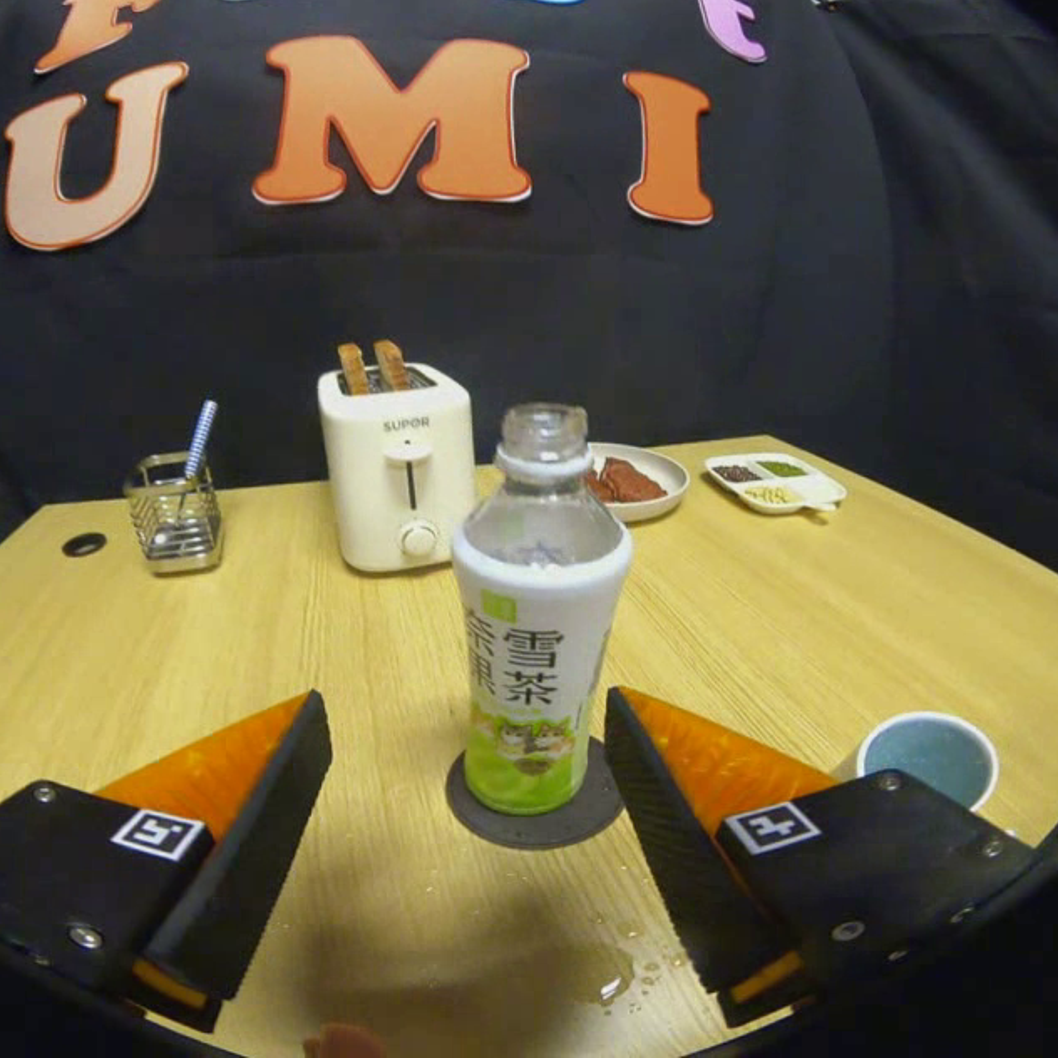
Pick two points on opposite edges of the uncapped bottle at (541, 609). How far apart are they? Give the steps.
Actual size ≈ 4.7 cm
Endpoints: (464, 609), (615, 609)
Size in the image = 615 − 464 = 151 px
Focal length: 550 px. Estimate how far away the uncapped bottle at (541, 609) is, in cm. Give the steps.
Distance from the camera = focal length × actual size ÷ size in the image = 550 × 4.7 ÷ 151 = 17.1 cm
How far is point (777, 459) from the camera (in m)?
0.672
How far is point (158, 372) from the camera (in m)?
0.613
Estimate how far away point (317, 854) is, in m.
0.198
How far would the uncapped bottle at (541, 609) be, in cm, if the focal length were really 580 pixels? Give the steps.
Distance from the camera = focal length × actual size ÷ size in the image = 580 × 4.7 ÷ 151 = 18.1 cm
